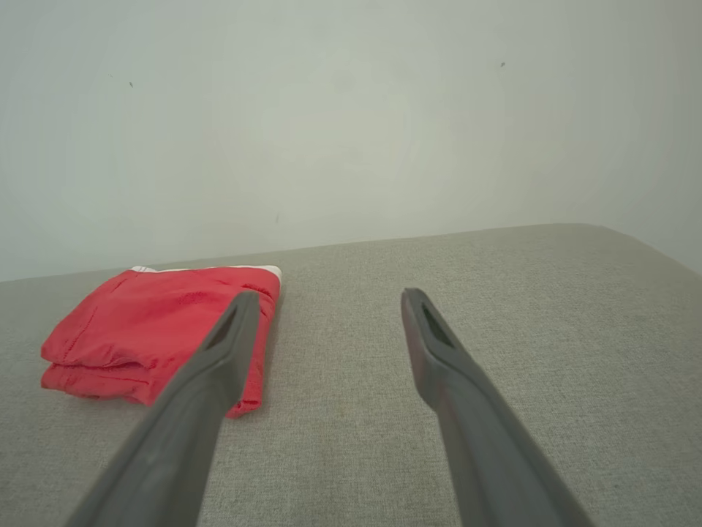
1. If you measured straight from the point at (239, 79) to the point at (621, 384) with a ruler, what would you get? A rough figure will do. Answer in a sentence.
The direct distance between the point at (239, 79) and the point at (621, 384) works out to 61 centimetres.
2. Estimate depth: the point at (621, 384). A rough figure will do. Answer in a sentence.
The distance between the lens and the point at (621, 384) is 23 centimetres.
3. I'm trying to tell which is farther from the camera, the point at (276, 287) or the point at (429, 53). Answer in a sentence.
Given the point at (276, 287) and the point at (429, 53), the farther one from the lens is the point at (429, 53).
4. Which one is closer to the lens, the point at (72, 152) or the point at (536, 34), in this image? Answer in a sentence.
Of the point at (72, 152) and the point at (536, 34), the one in front from the camera's view is the point at (536, 34).
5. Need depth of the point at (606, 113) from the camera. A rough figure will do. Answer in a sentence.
The scene depth at the point at (606, 113) is 57 centimetres.
